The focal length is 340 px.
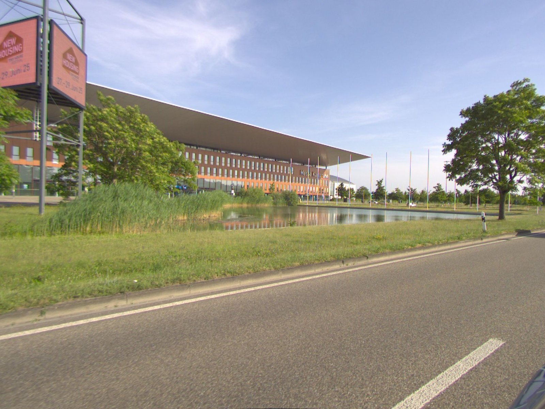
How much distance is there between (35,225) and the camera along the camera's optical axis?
43.5ft

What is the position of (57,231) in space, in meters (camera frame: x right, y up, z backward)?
(-8.57, -1.02, -13.66)

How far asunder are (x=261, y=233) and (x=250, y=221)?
36.1 feet

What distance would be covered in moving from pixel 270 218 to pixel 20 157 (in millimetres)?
74510

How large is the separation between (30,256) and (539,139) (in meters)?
37.8

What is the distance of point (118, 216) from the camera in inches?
588

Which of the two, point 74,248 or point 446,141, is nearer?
point 74,248

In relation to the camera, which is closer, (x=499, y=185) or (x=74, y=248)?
(x=74, y=248)

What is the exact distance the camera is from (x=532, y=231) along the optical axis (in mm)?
18225

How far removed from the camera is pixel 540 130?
28.6 meters

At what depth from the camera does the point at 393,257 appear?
9.23 meters

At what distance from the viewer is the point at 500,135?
31.3 meters

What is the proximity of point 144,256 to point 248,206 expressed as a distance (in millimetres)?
66148

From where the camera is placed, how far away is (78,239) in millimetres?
12550

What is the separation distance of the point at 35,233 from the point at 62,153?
70.0 ft

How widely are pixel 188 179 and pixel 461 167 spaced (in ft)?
137

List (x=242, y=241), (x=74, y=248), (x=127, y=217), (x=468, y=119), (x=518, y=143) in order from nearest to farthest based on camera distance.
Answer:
(x=74, y=248) → (x=242, y=241) → (x=127, y=217) → (x=518, y=143) → (x=468, y=119)

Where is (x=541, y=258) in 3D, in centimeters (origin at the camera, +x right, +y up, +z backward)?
(728, -141, -903)

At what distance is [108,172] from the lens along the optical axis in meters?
34.3

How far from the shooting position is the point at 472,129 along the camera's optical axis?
3290 centimetres

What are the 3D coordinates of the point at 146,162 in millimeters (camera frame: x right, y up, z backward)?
(-14791, 4701, -39964)

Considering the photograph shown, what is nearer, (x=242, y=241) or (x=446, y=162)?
(x=242, y=241)

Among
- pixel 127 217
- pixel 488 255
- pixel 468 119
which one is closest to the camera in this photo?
pixel 488 255
